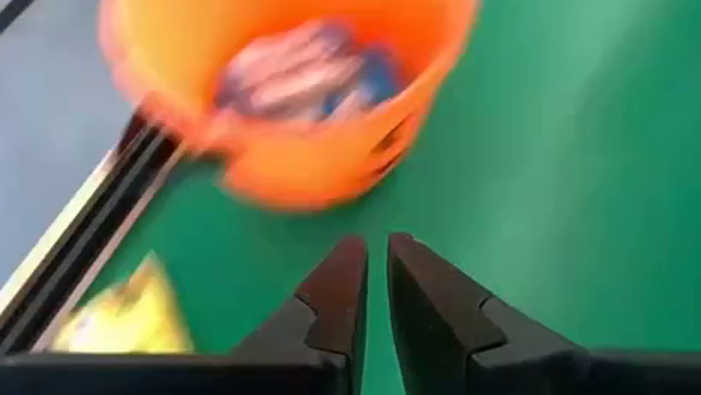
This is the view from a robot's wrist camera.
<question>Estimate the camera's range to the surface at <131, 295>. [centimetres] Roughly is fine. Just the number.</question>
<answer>30</answer>
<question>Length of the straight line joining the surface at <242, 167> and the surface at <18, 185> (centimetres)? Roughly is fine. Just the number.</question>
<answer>140</answer>
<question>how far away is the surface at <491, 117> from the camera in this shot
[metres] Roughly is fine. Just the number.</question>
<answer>0.35</answer>
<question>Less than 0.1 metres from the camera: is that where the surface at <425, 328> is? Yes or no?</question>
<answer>yes</answer>
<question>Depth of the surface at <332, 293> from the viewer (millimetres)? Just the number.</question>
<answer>75</answer>
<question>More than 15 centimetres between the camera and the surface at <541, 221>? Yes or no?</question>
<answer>yes</answer>
